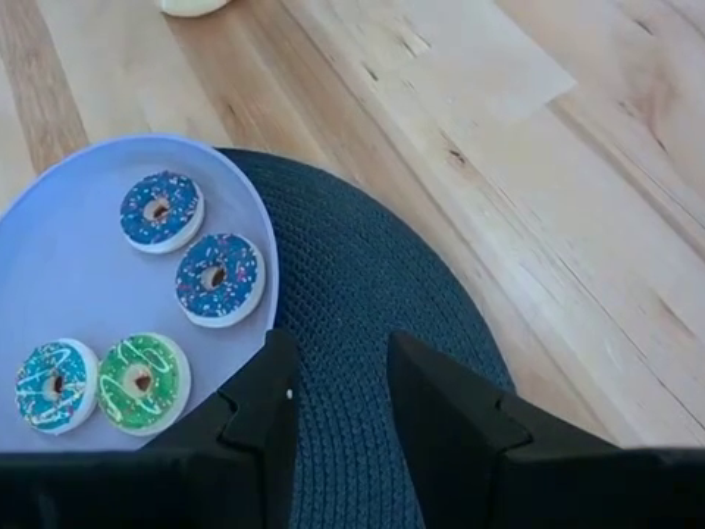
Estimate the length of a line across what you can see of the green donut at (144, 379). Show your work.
Real size ≈ 4.7 cm
Edges: (99, 384), (190, 384)
Size in the image = 190 − 99 = 91 px
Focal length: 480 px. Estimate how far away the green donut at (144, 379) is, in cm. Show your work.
Distance = focal length × real size / size in the image = 480 × 4.7 / 91 = 24.8 cm
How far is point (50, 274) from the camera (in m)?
0.287
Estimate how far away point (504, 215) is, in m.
0.235
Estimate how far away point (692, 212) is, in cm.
21.3
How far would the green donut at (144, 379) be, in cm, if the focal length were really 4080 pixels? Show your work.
Distance = focal length × real size / size in the image = 4080 × 4.7 / 91 = 210.7 cm
